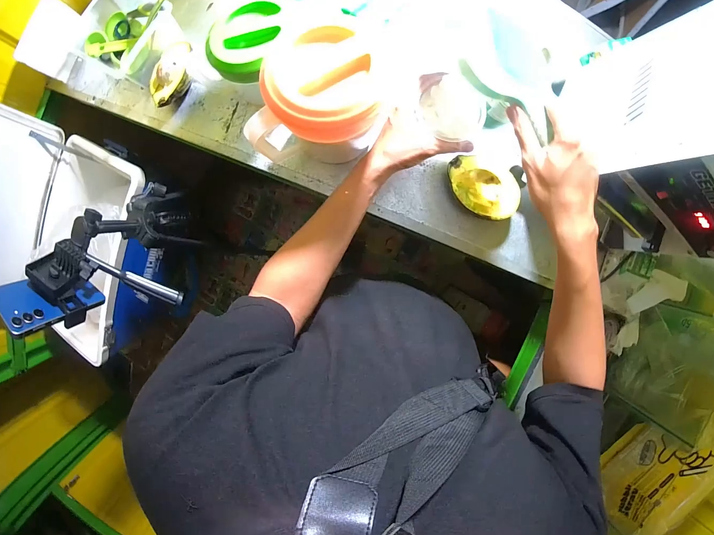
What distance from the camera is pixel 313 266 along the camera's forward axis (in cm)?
40.6

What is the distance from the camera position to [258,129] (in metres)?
0.304

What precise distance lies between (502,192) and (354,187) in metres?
0.238

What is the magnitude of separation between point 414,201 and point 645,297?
42.1 centimetres

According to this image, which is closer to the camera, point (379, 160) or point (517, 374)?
point (379, 160)

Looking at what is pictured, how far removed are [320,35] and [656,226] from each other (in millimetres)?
516

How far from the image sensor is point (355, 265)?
1451 millimetres

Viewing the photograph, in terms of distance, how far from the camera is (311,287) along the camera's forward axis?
1.352ft

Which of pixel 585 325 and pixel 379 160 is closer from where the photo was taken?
pixel 585 325

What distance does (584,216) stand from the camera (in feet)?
0.855

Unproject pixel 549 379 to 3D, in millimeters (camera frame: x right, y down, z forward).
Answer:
(233, 147, 343)

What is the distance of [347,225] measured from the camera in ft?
1.337

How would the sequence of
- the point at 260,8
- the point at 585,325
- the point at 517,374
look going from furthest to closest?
the point at 517,374, the point at 260,8, the point at 585,325

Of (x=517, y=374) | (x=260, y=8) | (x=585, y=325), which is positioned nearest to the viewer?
(x=585, y=325)

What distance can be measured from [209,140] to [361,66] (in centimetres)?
33.0

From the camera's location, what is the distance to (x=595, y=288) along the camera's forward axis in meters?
0.278

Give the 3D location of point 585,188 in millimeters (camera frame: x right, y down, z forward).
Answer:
(217, -74, 253)

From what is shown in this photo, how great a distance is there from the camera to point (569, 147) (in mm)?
239

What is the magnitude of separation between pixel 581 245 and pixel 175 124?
0.623m

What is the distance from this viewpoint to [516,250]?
51.4 cm

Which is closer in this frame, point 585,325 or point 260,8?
point 585,325

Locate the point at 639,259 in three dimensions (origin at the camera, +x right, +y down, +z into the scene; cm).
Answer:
(50.3, -0.3, 43.0)

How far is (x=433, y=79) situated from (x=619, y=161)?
24.9 centimetres
